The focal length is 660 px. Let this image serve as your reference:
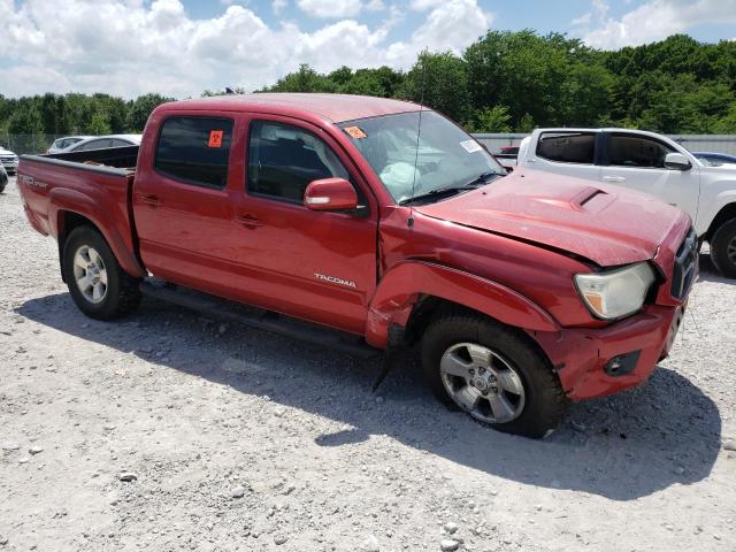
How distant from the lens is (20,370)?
15.7 ft

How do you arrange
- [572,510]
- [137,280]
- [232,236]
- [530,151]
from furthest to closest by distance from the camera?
[530,151] > [137,280] > [232,236] > [572,510]

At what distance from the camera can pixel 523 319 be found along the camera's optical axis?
11.0ft

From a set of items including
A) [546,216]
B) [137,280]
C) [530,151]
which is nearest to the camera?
[546,216]

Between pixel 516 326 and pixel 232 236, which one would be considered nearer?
pixel 516 326

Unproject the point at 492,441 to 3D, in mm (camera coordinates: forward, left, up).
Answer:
(3668, -693, -917)

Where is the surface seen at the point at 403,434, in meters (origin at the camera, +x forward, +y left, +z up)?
(3.80, -0.20, -0.91)

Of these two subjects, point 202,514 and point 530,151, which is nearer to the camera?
point 202,514

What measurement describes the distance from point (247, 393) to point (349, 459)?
1.09 m

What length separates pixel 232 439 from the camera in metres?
3.79

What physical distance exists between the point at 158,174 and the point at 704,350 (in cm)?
427

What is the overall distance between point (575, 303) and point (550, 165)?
5.58 metres

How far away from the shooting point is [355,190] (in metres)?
3.90

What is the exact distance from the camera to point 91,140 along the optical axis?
43.2 feet

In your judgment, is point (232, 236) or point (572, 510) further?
point (232, 236)

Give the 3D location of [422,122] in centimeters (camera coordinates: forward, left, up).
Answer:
(466, -39, 108)

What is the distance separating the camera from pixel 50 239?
917 cm

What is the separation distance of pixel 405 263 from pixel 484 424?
104 cm

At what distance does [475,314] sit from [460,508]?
1.04m

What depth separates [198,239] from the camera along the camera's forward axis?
4.73 metres

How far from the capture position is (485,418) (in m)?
3.79

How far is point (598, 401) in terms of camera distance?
13.5 feet

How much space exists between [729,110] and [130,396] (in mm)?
48134
